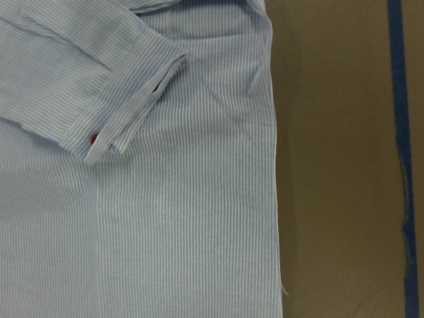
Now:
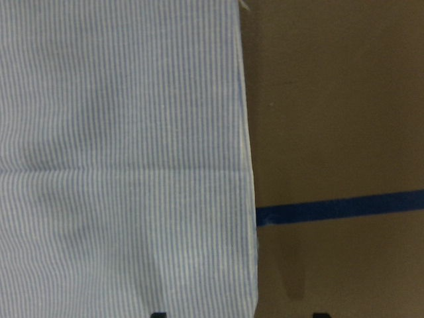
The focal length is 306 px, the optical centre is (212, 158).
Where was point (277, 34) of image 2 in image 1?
[302, 297]
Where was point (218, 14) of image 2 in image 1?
[268, 286]
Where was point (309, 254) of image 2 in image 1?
out of view
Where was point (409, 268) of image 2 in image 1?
out of view
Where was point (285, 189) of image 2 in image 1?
out of view
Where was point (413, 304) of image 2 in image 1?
out of view
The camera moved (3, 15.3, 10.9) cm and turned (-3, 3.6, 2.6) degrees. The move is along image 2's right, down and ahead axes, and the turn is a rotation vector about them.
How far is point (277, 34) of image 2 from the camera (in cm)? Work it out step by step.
In image 1: (302, 297)
Lens distortion: small
Corrected for the turn = (302, 297) rotated by (3, -3.6, -2.6) degrees = (285, 272)
Disparity in y = 272 - 34 = 238 px
Pixels from centre = 272 - 158 = 114 px
Depth = (focal length · move down - pixels from centre · move ahead) / disparity = (306 · 15.3 - 114 · 10.9) / 238 = (4681.8 - 1242.6) / 238 = 3439.2 / 238 = 14.5 cm
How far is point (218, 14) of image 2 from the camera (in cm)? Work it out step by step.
In image 1: (268, 286)
Lens distortion: small
Corrected for the turn = (268, 286) rotated by (3, -3.6, -2.6) degrees = (253, 264)
Disparity in y = 264 - 14 = 250 px
Pixels from centre = 264 - 158 = 106 px
Depth = (focal length · move down - pixels from centre · move ahead) / disparity = (306 · 15.3 - 106 · 10.9) / 250 = (4681.8 - 1155.4) / 250 = 3526.4 / 250 = 14.1 cm
